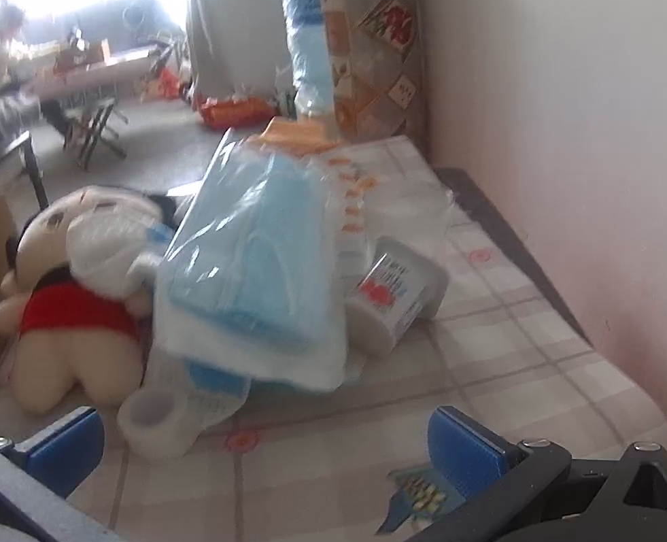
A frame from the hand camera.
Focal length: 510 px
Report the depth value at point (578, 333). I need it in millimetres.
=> It's roughly 352 millimetres from the lens.
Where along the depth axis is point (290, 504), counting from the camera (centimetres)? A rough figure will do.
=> I'd estimate 25 centimetres.
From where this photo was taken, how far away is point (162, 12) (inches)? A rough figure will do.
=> About 137 inches from the camera.
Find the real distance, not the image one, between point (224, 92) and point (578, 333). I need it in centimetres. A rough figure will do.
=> Approximately 268 centimetres.
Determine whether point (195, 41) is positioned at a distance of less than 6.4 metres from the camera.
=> Yes
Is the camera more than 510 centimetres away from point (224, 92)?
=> No
